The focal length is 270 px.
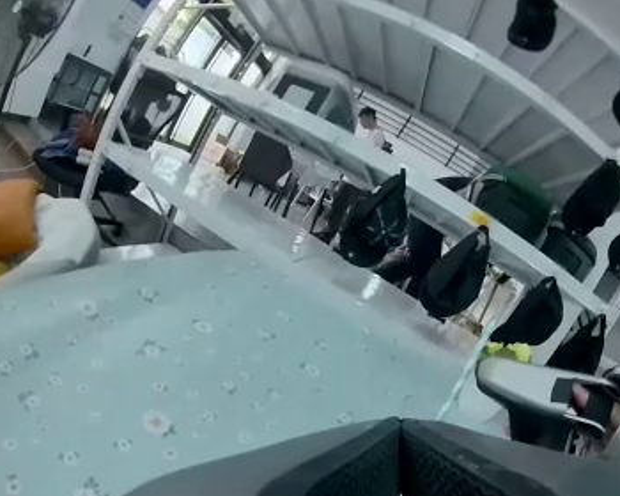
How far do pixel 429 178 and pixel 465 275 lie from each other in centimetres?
27.4

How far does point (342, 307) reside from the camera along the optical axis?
0.612 metres

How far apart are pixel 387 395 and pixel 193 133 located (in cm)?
644.1

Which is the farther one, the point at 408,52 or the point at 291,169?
the point at 291,169

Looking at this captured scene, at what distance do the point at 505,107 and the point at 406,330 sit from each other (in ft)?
2.728

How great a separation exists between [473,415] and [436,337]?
1.457ft

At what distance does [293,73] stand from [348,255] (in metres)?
0.758

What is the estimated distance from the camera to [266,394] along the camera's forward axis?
263 millimetres

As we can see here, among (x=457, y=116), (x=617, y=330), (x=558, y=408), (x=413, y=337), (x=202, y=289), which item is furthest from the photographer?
(x=617, y=330)

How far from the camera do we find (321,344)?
40.7 cm

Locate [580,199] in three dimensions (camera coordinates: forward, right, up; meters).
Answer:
(0.490, 0.705, 0.170)

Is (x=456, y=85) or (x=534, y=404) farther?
(x=456, y=85)

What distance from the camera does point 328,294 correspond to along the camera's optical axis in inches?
25.84

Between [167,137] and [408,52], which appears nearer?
[408,52]

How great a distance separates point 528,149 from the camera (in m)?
0.810

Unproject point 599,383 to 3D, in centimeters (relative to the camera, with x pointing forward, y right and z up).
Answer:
(10.6, 21.0, -9.7)

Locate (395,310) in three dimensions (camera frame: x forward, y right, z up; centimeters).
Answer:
(82.9, 27.7, -20.6)

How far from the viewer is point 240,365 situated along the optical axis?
28.9 cm

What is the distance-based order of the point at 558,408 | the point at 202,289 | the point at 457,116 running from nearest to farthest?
1. the point at 558,408
2. the point at 202,289
3. the point at 457,116

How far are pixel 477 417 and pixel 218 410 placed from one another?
39.7cm

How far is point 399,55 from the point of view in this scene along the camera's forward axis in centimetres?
86.8

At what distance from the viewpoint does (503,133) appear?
86.3cm

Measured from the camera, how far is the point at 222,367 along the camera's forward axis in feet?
0.900
